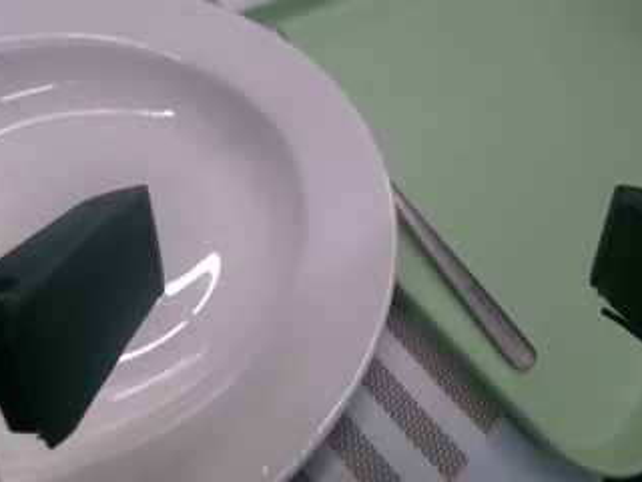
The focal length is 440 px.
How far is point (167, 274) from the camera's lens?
15.8 cm

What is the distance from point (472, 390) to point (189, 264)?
11.6 cm

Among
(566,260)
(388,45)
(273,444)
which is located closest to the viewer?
(273,444)

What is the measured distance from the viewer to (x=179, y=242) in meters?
0.164

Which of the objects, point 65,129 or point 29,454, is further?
point 65,129

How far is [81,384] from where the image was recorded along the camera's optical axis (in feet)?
0.221

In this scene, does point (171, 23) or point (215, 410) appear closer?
point (215, 410)

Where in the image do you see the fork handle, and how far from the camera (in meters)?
[470, 296], 0.177 meters

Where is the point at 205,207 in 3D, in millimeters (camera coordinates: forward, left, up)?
(172, 44, 13)

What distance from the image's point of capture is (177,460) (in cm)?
11.4

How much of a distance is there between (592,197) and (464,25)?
134 millimetres

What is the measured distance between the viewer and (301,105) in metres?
0.177

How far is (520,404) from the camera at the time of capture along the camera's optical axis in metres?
0.152

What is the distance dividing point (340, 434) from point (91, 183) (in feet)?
0.425

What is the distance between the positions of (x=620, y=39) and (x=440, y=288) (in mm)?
264

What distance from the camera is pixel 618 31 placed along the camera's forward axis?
30.4 cm

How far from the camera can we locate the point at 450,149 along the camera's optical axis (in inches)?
8.48

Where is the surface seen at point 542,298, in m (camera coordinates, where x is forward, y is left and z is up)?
(0.185, -0.097, -0.025)
